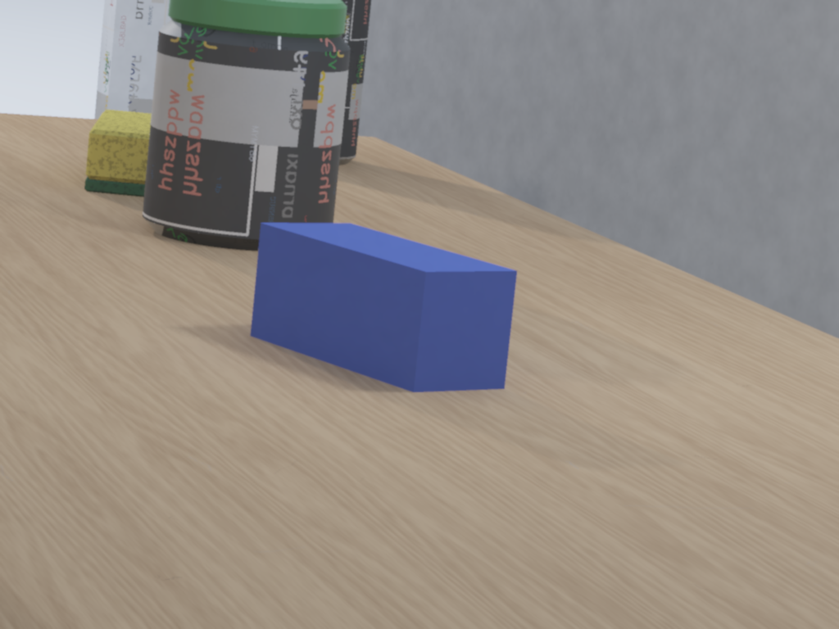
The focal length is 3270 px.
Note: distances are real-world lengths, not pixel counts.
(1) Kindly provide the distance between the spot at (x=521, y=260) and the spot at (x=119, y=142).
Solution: I'd say 0.21 metres.
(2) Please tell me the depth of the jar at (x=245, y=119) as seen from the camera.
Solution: About 1.39 metres from the camera.
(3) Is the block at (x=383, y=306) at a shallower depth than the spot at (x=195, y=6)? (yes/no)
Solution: yes
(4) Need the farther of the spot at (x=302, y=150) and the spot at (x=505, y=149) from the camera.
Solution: The spot at (x=505, y=149) is deeper.
